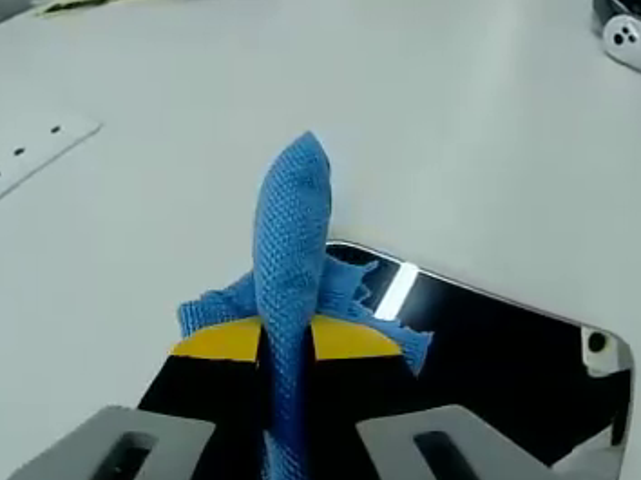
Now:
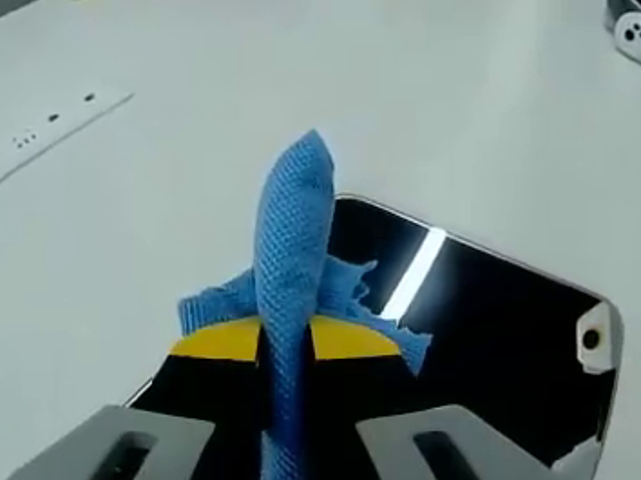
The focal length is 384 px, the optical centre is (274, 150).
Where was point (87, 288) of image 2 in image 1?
[65, 339]
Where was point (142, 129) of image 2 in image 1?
[115, 160]
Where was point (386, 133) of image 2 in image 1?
[373, 157]
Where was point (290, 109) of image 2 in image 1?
[270, 135]
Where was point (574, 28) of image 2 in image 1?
[559, 32]
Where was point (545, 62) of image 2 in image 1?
[533, 71]
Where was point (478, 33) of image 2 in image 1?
[463, 43]
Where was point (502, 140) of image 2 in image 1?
[494, 159]
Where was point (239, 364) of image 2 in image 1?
on the gripper
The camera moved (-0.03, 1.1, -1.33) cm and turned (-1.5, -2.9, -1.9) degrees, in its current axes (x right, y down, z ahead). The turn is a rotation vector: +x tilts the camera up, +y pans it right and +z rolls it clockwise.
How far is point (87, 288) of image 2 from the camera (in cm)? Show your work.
In image 1: (65, 339)
Lens distortion: too large to triangulate
Depth by eye ≈ 14.9 cm
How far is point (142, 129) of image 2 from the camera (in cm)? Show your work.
In image 1: (115, 160)
Lens distortion: too large to triangulate
Depth by eye ≈ 24.3 cm
